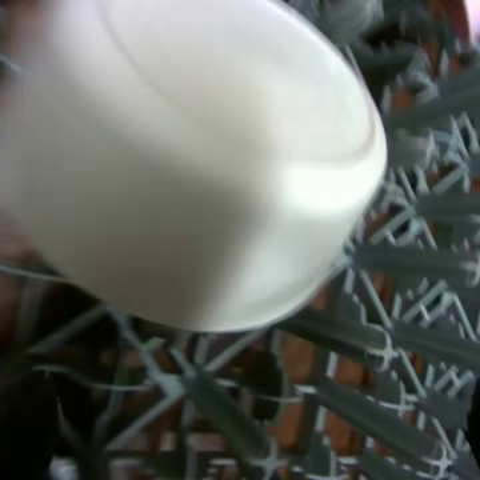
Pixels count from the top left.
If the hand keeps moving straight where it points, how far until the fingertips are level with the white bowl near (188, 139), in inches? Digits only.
0.6

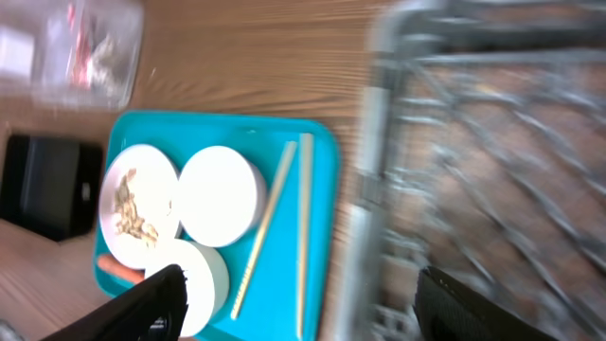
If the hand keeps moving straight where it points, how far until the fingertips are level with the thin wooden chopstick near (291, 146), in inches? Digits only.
11.3

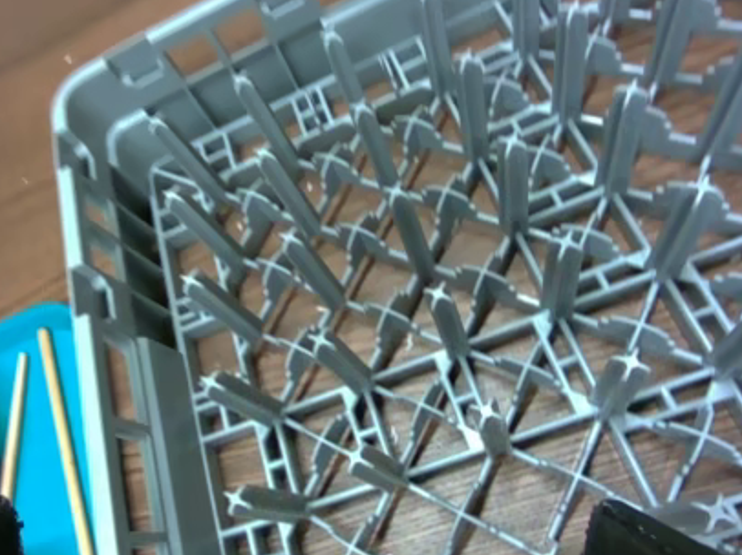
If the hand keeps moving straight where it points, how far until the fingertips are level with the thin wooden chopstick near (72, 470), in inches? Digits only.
8.8

